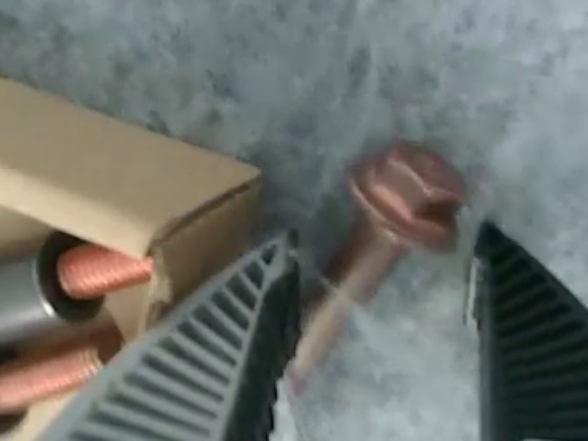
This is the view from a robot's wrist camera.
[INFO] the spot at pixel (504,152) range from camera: 4.5 in
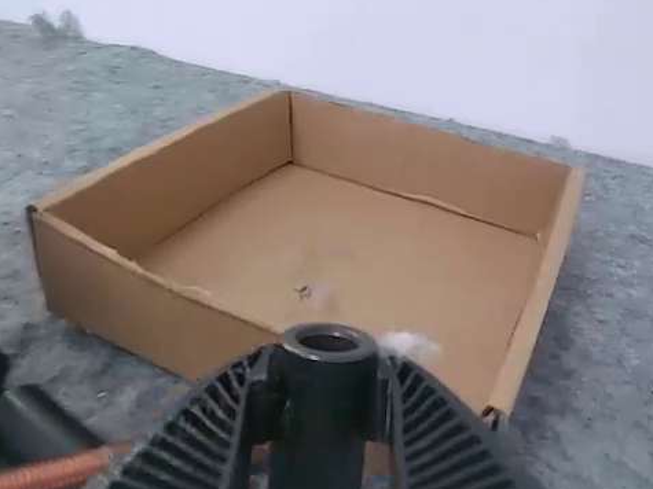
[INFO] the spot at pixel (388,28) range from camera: 15.3 in
